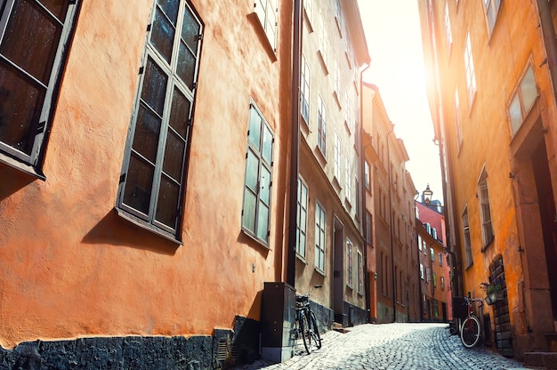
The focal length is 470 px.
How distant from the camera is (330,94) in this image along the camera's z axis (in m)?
13.8

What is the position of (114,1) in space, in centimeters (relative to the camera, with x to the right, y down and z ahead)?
(-138, -154, 394)

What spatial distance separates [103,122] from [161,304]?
176cm

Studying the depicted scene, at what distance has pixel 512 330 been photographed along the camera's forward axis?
7.11 metres

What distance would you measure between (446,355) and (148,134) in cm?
674

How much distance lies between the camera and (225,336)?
575 centimetres

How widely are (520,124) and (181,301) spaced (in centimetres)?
520

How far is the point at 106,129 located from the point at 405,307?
25036 mm

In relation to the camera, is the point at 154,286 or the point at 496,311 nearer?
the point at 154,286

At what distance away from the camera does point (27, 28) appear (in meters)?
3.02

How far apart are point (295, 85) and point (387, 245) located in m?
15.5

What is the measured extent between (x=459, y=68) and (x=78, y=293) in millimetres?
11203

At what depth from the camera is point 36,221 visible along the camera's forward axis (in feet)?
9.73

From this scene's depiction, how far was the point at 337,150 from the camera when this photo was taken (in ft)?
46.8

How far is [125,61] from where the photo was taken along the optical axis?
4.04m

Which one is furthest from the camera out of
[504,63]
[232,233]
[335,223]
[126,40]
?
[335,223]

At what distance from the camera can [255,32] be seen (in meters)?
7.62

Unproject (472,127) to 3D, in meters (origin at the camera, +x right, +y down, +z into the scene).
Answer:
(4.35, -1.28, 10.52)

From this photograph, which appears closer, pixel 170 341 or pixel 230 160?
pixel 170 341

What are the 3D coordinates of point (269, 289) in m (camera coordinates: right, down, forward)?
(-0.14, 1.60, 7.19)

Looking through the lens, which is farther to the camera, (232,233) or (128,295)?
(232,233)

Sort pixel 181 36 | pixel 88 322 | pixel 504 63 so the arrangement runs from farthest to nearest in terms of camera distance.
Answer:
pixel 504 63 → pixel 181 36 → pixel 88 322

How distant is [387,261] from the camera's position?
75.2 ft
